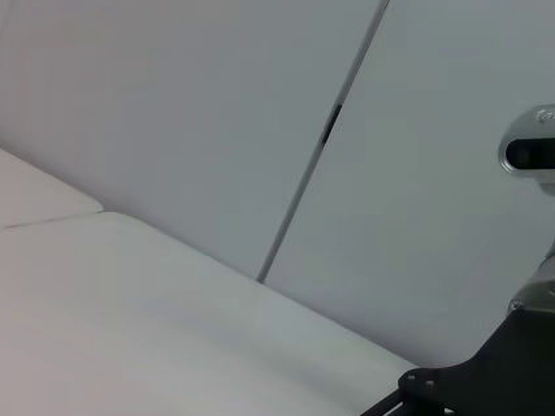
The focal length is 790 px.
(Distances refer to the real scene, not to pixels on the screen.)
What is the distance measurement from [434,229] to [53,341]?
15.90 inches

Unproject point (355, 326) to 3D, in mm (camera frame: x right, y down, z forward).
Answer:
(81, 124, 821)

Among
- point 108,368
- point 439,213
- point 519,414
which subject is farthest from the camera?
point 439,213

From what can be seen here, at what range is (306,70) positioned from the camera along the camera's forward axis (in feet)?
2.668

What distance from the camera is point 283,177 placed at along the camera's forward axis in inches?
32.75

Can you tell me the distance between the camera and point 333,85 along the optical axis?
0.806m

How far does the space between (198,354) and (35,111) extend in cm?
42.7

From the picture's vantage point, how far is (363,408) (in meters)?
0.638

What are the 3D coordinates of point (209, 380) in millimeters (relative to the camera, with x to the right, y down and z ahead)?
(-49, 124, 577)

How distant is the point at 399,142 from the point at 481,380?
1.550ft

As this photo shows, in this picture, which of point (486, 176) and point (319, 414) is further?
point (486, 176)

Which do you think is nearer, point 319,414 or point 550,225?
point 319,414

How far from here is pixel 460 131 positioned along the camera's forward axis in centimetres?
77.4

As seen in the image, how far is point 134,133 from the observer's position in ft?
2.876

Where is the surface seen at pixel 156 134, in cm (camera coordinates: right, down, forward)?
(-13.1, -8.0, 86.9)

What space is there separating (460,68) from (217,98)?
0.255 metres

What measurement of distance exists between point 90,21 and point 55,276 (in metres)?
0.351

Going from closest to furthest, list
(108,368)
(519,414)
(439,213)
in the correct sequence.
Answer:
(519,414) < (108,368) < (439,213)

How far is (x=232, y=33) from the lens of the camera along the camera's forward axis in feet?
2.727

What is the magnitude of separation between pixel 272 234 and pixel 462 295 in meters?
0.207

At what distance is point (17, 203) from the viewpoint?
2.507 feet

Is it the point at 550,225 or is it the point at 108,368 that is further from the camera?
the point at 550,225

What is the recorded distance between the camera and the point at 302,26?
2.654 feet
